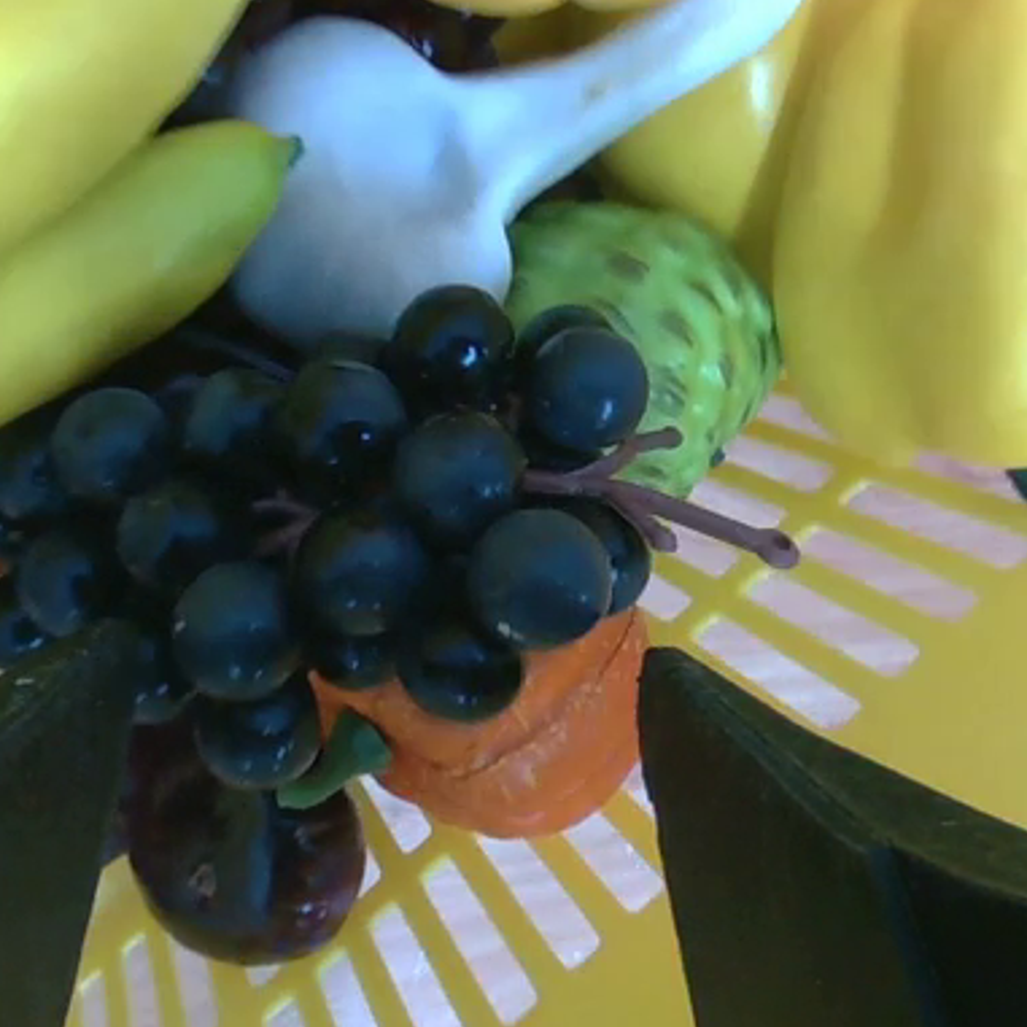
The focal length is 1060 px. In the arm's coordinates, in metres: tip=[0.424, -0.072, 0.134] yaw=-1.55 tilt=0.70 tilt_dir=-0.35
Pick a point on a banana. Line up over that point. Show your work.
Banana: at (168, 225)
Going straight down, the gripper lands at: (380, 649)
Error right in the image ≈ -0.027 m
Error up in the image ≈ 0.058 m
Image right, in the arm's axes = (cos(yaw), sin(yaw)) = (cos(-1.55), sin(-1.55)) = (0.021, -1.000)
Image up, in the arm's axes = (-sin(yaw), cos(yaw)) = (1.000, 0.021)
Move = error right × image right + error up × image up = -0.027 × (0.021, -1.000) + 0.058 × (1.000, 0.021) = (0.057, 0.028) m
New position = tip + move = (0.424, -0.072) + (0.057, 0.028) = (0.481, -0.044) m
Length of the move = √(0.057² + 0.028²) = 0.064 m
Lined up before the move (within 0.02 m)? 0.064 ≥ 0.02, so no
